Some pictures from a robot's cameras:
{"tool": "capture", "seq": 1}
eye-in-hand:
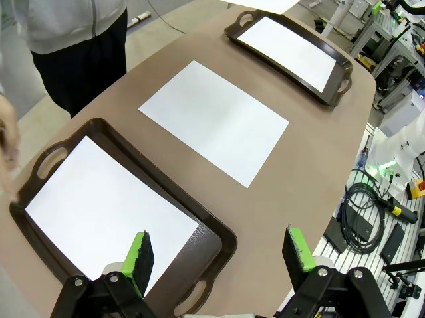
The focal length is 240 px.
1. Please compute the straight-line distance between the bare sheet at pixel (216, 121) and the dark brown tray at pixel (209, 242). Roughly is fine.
26 cm
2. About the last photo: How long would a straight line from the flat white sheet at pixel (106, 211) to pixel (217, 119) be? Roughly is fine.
31 cm
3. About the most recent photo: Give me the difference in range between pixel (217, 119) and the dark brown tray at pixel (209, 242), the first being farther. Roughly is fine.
11 cm
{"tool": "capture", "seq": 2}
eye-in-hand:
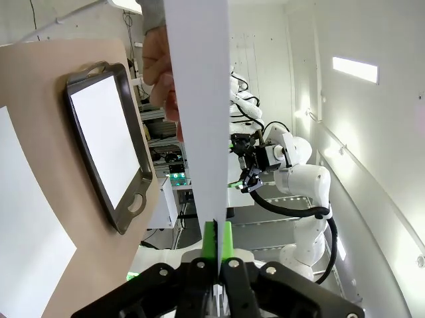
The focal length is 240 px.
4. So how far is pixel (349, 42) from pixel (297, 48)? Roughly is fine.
178 cm
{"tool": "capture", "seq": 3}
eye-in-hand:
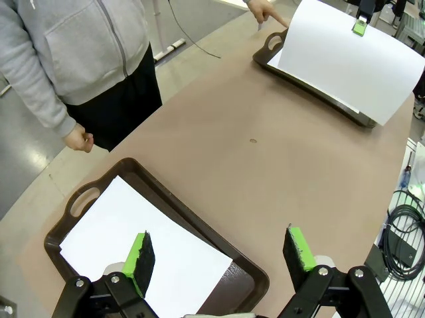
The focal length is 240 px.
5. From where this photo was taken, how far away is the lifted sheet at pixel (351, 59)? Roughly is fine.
40 cm
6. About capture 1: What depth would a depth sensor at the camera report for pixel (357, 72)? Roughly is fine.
73 cm
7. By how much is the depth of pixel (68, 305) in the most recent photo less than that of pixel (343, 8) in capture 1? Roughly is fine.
148 cm
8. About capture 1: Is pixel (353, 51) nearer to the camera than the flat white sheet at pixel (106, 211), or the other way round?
the flat white sheet at pixel (106, 211)
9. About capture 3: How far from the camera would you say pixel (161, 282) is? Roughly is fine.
40 cm
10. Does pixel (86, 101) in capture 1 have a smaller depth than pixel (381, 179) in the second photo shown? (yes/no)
yes
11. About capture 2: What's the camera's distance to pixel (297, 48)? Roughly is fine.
400 cm
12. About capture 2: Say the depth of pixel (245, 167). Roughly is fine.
62 cm
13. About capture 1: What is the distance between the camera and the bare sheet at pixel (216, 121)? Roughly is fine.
54 cm
